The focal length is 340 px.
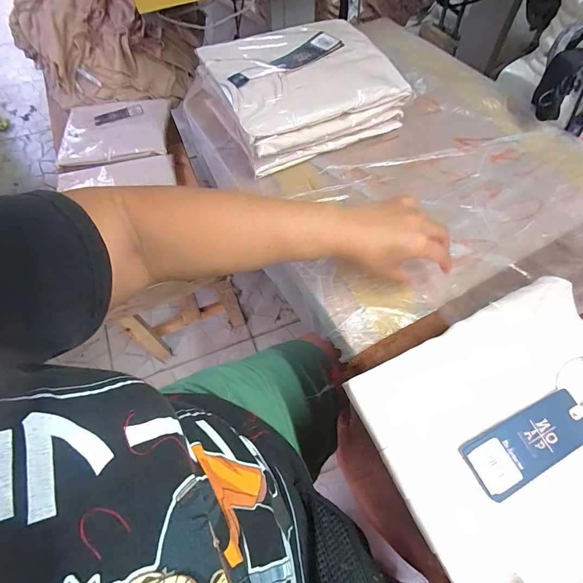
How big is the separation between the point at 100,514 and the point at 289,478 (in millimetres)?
213

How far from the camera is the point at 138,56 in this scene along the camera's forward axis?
0.829 meters

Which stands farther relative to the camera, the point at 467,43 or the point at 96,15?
the point at 467,43

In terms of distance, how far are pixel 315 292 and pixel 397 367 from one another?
12.4 centimetres

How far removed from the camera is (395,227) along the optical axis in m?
0.316

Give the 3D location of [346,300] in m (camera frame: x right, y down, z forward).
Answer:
(0.064, 0.011, 0.391)

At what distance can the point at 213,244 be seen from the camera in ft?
0.930

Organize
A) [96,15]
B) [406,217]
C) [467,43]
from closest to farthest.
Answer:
[406,217] → [96,15] → [467,43]

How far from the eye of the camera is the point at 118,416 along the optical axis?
187 mm

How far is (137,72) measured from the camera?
0.843m

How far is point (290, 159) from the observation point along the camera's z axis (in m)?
0.497

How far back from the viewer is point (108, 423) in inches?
7.10

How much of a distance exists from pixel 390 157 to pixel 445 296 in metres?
0.247

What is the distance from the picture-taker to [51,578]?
0.136m

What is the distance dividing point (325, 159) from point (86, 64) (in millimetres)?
735

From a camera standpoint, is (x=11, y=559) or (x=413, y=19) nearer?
(x=11, y=559)

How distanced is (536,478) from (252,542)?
9.37 inches

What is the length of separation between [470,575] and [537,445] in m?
0.119

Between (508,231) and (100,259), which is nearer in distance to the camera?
(100,259)

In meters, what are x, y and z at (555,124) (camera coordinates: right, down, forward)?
(0.406, -0.257, 0.517)

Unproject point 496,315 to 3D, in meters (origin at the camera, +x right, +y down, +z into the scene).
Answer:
(0.213, 0.025, 0.350)

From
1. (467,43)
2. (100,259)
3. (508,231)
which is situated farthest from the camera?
(467,43)

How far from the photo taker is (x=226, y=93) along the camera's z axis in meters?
0.472
